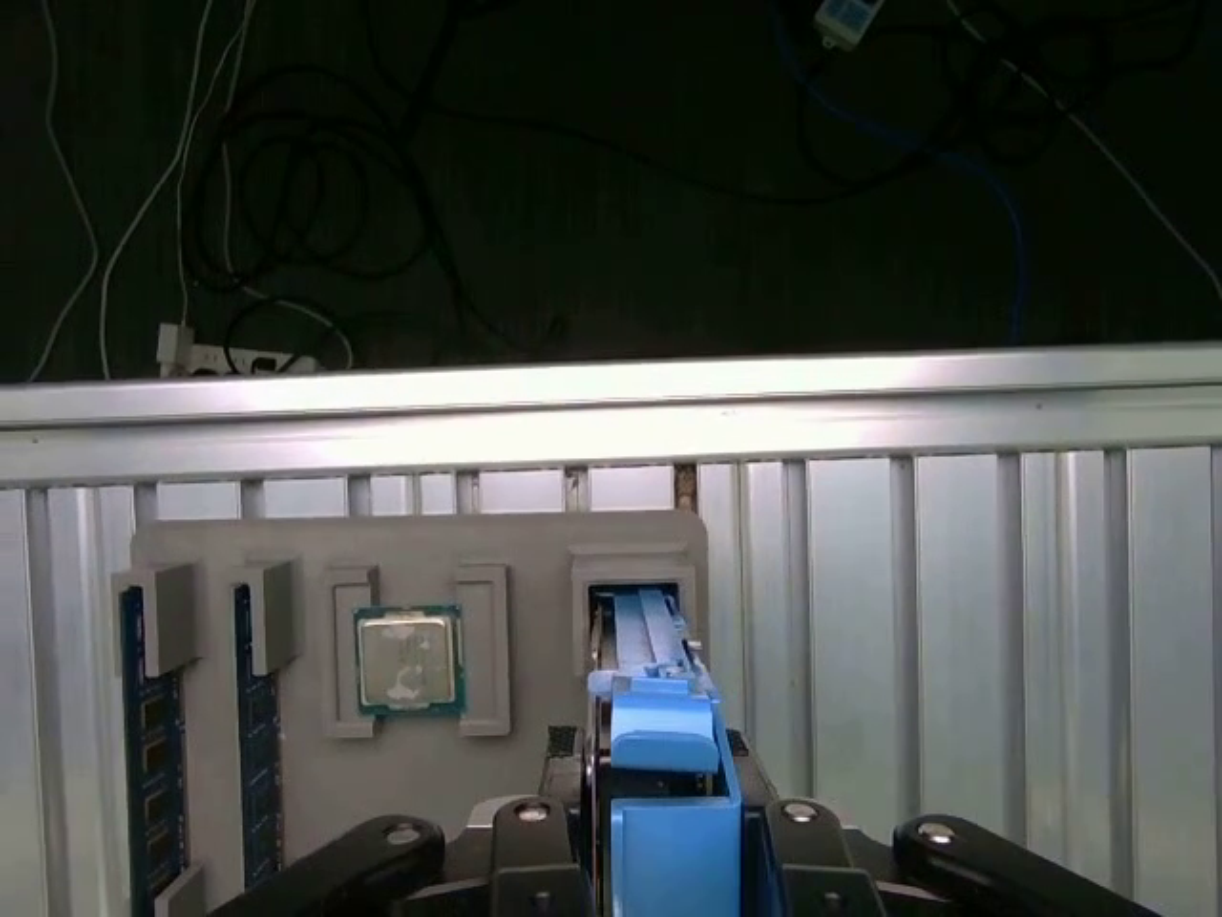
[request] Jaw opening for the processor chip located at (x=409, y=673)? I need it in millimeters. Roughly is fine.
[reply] Approximately 35 mm
